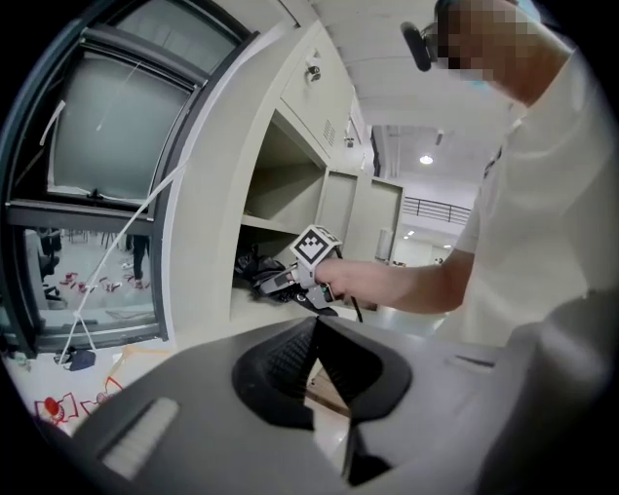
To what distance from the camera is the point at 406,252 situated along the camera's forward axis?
581.7 cm

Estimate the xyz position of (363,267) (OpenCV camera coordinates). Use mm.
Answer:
(102, 38, 268)

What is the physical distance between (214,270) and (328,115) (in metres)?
0.505

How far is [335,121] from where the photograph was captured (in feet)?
1.314

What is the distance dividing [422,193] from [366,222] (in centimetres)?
727.9

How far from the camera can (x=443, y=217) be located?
5.087 m

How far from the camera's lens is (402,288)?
238 millimetres

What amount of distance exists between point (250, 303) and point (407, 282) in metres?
0.355

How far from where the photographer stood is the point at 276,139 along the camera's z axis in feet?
1.073

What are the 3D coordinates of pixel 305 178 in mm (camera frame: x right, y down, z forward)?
(-14, -240, 484)

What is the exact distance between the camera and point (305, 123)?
292mm

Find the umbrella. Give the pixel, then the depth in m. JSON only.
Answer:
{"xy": [252, 270], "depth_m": 0.346}

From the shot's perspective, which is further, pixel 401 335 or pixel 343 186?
pixel 343 186

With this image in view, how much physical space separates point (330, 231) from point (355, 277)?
20.6 cm

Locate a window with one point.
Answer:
[104,145]

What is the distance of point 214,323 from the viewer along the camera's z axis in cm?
21.3

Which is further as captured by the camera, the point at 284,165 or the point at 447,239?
the point at 447,239

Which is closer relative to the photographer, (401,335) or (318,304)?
(401,335)

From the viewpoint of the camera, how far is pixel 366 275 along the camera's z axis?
0.262 metres
